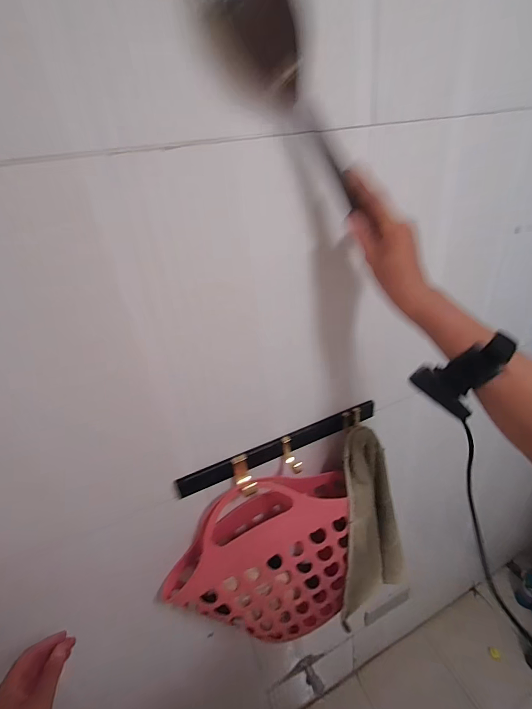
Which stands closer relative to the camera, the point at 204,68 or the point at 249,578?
the point at 204,68

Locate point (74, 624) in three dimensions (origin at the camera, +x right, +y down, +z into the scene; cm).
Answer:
(-31.8, 45.1, 56.8)

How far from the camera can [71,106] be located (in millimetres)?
285

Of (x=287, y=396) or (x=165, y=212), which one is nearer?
(x=165, y=212)

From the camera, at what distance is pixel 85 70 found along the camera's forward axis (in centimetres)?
28.1

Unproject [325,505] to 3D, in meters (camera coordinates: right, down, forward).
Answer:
(0.093, 0.236, 0.531)

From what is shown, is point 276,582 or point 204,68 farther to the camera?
point 276,582

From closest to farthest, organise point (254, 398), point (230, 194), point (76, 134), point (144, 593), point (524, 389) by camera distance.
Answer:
1. point (76, 134)
2. point (524, 389)
3. point (230, 194)
4. point (254, 398)
5. point (144, 593)

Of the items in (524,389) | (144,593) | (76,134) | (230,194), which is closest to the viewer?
(76,134)

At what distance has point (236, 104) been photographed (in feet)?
1.111

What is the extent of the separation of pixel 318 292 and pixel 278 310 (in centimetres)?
6.1

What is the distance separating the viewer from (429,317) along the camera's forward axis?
0.361 metres

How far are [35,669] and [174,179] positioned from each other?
0.554 meters

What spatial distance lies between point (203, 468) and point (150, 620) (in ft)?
1.219

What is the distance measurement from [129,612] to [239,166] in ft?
2.466

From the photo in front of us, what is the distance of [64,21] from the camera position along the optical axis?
26.3 cm

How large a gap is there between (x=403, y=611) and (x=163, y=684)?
93.2cm

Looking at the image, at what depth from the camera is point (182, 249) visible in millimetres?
382

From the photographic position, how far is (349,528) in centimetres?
53.8

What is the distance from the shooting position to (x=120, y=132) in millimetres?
311

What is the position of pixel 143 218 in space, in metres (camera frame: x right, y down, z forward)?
(-0.127, -0.140, 0.351)

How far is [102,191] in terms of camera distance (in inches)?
12.71

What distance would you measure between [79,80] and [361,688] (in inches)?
64.02
